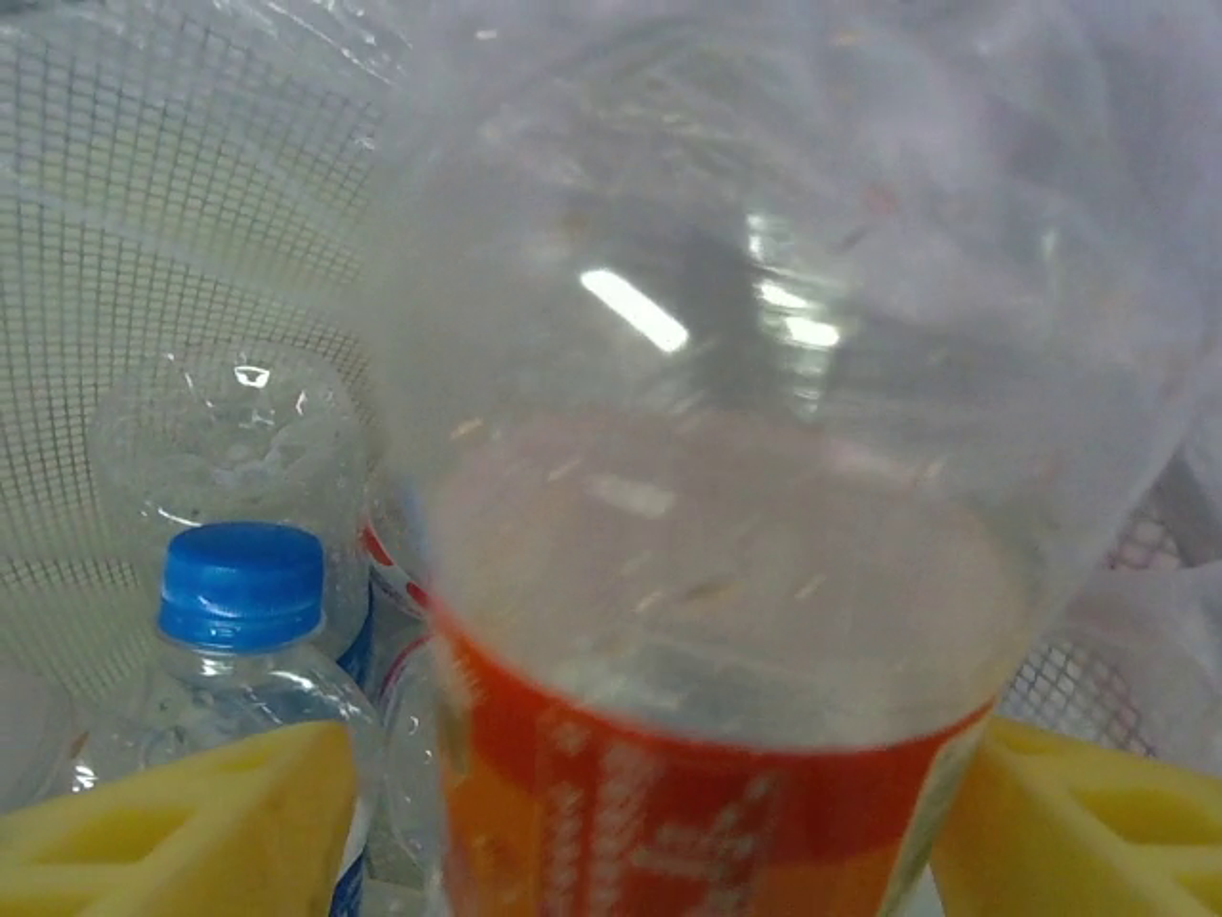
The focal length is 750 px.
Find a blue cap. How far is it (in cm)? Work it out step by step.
Location: (239, 581)
Edges: (239, 653), (244, 523)
Apparent size = sqrt((244 - 239)^2 + (653 - 523)^2) = 130 px
Physical size: about 2.6 cm
Depth = focal length * physical size / apparent size = 750 * 2.6 / 130 = 15.0 cm
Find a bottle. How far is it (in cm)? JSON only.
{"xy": [235, 669], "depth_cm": 14.7}
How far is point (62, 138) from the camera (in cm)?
11.8
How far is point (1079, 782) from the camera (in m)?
0.070
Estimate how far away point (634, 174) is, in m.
0.149
